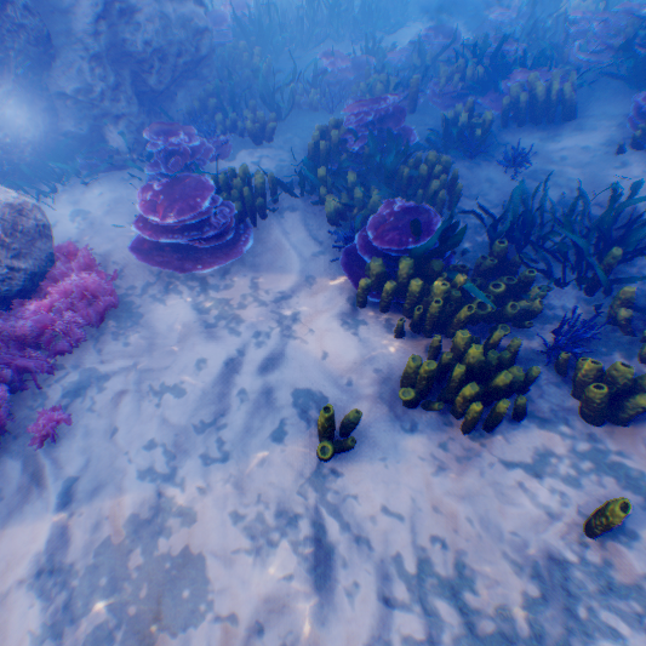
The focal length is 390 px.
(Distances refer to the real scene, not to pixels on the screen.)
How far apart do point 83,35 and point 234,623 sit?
834cm

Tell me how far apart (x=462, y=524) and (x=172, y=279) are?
14.7 feet

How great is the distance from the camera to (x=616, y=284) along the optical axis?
4.64 metres

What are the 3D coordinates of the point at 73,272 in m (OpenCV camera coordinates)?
(-3.38, -0.69, 5.13)

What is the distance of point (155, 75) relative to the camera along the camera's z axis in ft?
23.3

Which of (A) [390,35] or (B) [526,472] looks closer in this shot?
(B) [526,472]

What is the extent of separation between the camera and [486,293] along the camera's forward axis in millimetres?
4634

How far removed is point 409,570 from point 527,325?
2.89 meters

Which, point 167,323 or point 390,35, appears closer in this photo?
point 167,323

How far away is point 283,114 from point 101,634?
945 cm

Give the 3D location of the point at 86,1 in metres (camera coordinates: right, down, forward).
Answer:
(-3.74, -5.07, 6.09)

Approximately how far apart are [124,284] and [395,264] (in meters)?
3.67

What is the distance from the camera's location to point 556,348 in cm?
422

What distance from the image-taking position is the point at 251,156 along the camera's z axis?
7.47 meters

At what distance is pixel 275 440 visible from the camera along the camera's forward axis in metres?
3.75

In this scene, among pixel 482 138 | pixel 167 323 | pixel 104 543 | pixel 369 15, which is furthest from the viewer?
pixel 369 15

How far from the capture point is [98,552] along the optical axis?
3.18 meters

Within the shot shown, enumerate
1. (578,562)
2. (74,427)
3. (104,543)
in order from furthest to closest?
(74,427), (104,543), (578,562)

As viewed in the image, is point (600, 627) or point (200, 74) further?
point (200, 74)

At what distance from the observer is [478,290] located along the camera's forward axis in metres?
4.35

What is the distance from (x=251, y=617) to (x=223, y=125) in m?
8.35

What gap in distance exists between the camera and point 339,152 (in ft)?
22.0

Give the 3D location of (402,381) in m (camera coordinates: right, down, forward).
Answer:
(0.79, 0.58, 3.89)
